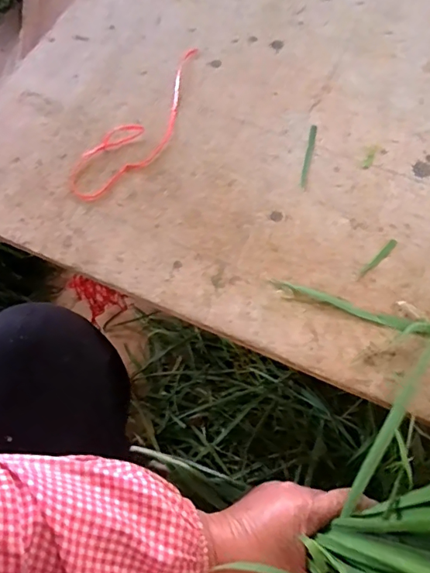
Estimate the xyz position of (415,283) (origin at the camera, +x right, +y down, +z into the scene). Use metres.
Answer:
(0.164, -0.002, 0.400)

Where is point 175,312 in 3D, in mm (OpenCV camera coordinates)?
(-33, 22, 399)

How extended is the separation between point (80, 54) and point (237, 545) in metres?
0.496

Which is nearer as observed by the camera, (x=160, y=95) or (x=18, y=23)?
(x=160, y=95)

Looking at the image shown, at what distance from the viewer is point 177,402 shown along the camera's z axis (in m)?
0.700

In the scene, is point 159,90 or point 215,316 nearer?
point 215,316

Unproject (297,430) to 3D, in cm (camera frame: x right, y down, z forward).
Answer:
(10.3, 18.0, 59.4)

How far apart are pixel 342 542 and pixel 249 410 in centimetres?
32.7

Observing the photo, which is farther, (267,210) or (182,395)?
(182,395)

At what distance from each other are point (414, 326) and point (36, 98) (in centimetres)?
42.1

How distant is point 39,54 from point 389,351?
17.99 inches

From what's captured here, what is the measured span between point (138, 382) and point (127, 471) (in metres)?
0.418

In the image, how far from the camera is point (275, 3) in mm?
551

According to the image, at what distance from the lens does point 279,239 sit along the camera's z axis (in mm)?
423

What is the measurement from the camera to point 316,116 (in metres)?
0.485

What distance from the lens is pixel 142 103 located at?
49.3 centimetres

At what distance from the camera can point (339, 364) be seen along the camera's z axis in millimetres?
372

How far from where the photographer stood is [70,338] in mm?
388

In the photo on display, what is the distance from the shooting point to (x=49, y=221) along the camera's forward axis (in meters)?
0.437

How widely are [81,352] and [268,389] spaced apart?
0.307m

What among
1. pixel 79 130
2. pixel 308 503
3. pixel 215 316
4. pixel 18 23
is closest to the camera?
pixel 308 503

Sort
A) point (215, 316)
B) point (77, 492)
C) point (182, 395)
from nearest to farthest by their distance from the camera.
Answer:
point (77, 492), point (215, 316), point (182, 395)

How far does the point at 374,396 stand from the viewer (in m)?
0.363
